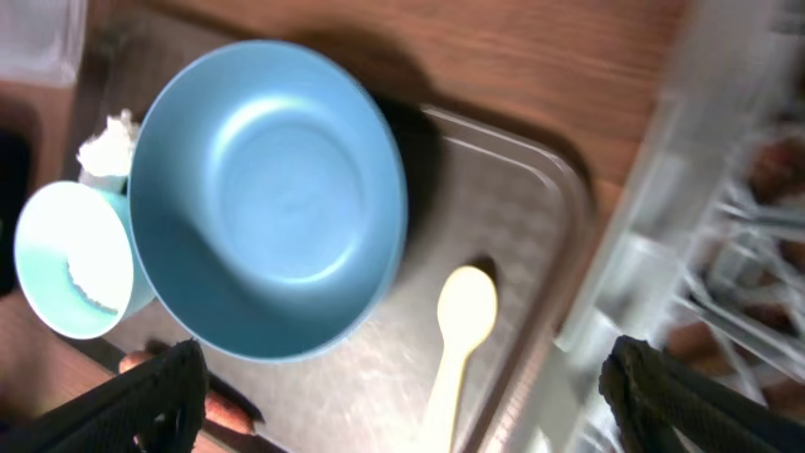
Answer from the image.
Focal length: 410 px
<question>Along the approach vector, what's the offset from the TCP to the dishwasher rack at (688, 213)?
a: 4 centimeters
b: 8 centimeters</question>
<answer>b</answer>
<question>What advance is still needed to bring the fingertips level with the carrot at (228, 415)?
a: 8 centimeters
b: 67 centimeters
c: 32 centimeters
d: 16 centimeters</question>
<answer>d</answer>
<question>What left/right and up/down correction puts the carrot at (228, 415) dead ahead of the jaws?
a: right by 14 centimeters; up by 20 centimeters
b: left by 14 centimeters; up by 20 centimeters
c: left by 14 centimeters; down by 20 centimeters
d: right by 14 centimeters; down by 20 centimeters</question>
<answer>c</answer>
<question>teleop check: sideways distance from claw to the dishwasher rack at (688, 213)?
a: right by 12 centimeters
b: left by 12 centimeters</question>
<answer>a</answer>
